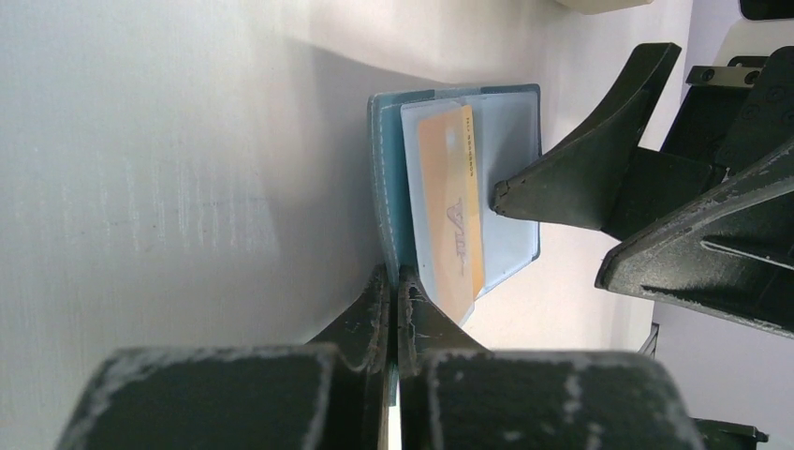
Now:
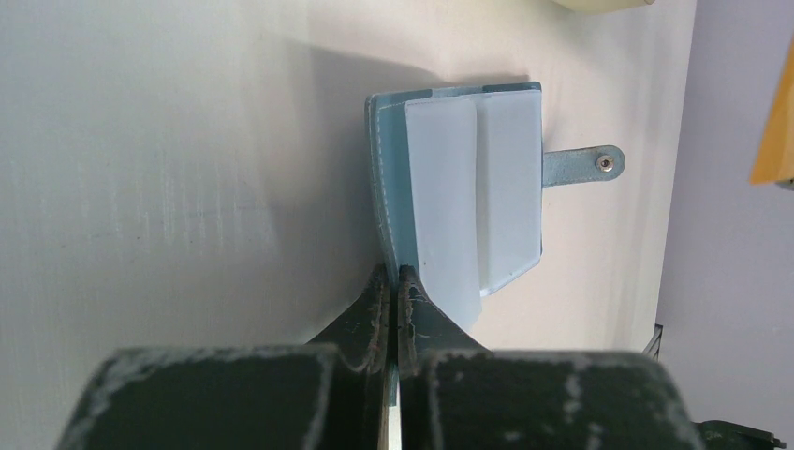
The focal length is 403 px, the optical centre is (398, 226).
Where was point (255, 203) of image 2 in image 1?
[265, 195]
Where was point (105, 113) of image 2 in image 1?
[123, 104]
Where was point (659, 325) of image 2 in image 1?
[656, 324]
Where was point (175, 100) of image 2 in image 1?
[190, 92]
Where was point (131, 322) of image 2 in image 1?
[147, 308]
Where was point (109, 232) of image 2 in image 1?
[126, 219]
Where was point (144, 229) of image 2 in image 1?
[160, 217]
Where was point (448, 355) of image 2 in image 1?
on the gripper
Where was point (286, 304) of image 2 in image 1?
[294, 295]
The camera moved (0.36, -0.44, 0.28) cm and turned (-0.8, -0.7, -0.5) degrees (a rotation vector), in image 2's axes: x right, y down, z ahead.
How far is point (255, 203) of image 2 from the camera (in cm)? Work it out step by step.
Same point in image 1: (265, 195)
Lens distortion: small
Without the rotation = (265, 195) rotated by (0.8, 0.7, 0.5) degrees = (271, 188)
Parallax in x = 271 − 255 = 16 px
Pixels from centre = 271 − 398 = -127 px
Depth = (focal length × move right − pixels from centre × move ahead) / parallax = (403 × 0.36 − (-127) × 0.28) / 16 = (145.08 − (-35.56)) / 16 = 180.64 / 16 = 11.3 cm
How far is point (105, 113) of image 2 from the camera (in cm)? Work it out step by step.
Same point in image 1: (123, 104)
Lens distortion: small
Without the rotation = (123, 104) rotated by (0.8, 0.7, 0.5) degrees = (130, 96)
Parallax in x = 130 − 105 = 25 px
Pixels from centre = 130 − 398 = -268 px
Depth = (focal length × move right − pixels from centre × move ahead) / parallax = (403 × 0.36 − (-268) × 0.28) / 25 = (145.08 − (-75.04)) / 25 = 220.12 / 25 = 8.8 cm
